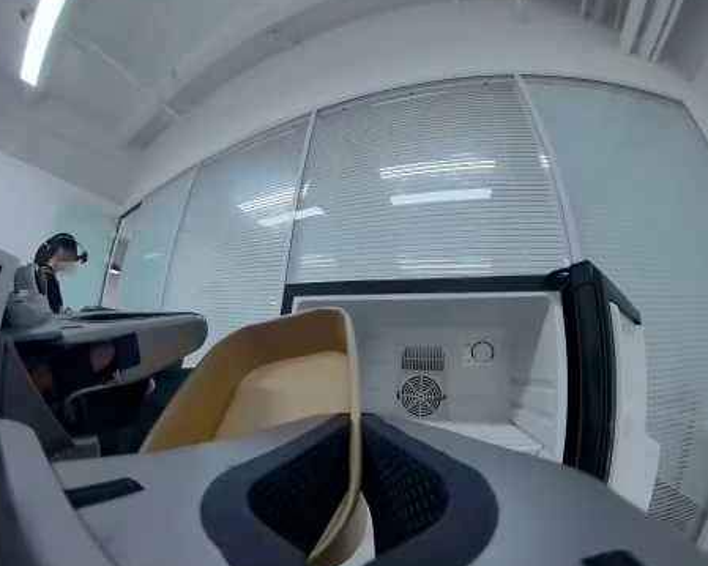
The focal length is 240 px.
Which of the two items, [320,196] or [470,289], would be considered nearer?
[470,289]

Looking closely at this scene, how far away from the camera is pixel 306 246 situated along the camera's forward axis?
1.053m

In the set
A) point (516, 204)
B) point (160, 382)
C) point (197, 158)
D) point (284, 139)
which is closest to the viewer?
point (160, 382)

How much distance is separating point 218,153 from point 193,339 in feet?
6.594

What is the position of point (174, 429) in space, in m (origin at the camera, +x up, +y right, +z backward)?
(-0.102, -0.129, -0.129)

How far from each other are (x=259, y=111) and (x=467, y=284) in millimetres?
1961

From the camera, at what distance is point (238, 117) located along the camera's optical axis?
1.623 m

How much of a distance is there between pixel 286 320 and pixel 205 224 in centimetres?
161.1

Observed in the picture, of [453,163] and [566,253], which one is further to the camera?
[453,163]

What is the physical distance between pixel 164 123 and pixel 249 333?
151.99 inches

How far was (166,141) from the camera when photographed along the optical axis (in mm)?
2299

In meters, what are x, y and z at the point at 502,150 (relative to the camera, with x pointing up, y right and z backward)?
(0.546, 0.594, -0.821)

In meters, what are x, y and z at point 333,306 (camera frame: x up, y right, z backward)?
(-0.037, -0.032, -0.370)

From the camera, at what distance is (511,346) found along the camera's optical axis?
0.386 meters

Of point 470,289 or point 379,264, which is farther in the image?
point 379,264

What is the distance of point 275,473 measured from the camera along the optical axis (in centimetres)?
5.7

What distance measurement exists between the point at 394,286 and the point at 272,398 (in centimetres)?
22.5

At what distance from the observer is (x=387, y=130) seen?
1.055 m

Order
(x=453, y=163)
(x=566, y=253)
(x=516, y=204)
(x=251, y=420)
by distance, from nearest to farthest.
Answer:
(x=251, y=420) → (x=566, y=253) → (x=516, y=204) → (x=453, y=163)

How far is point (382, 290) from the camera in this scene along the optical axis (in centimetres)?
33.5

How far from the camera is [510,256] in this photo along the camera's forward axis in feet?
2.387

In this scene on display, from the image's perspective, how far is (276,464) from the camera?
6.0 cm

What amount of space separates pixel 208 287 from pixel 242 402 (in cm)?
133.4
